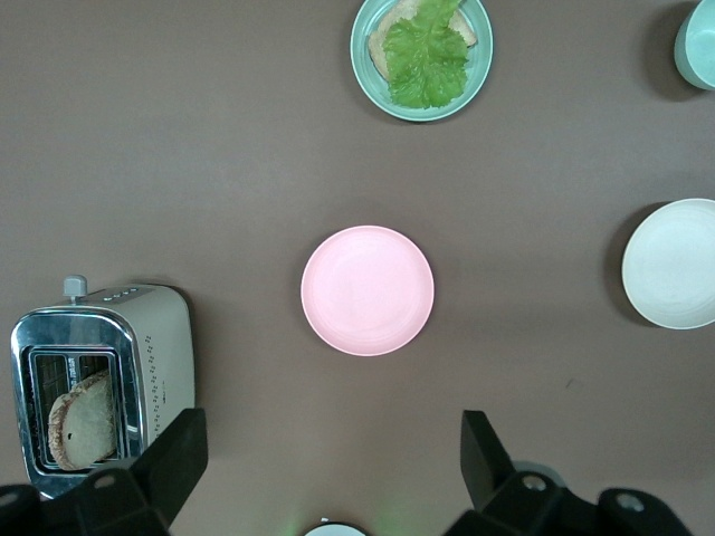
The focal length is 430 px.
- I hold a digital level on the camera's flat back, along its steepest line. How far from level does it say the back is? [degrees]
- roughly 8 degrees
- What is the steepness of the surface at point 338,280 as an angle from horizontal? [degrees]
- roughly 2 degrees
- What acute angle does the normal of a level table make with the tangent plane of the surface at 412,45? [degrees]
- roughly 82 degrees
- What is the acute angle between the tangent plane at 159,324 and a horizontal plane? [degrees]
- roughly 90 degrees
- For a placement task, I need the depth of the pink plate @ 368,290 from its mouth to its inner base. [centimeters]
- roughly 1.5 centimeters
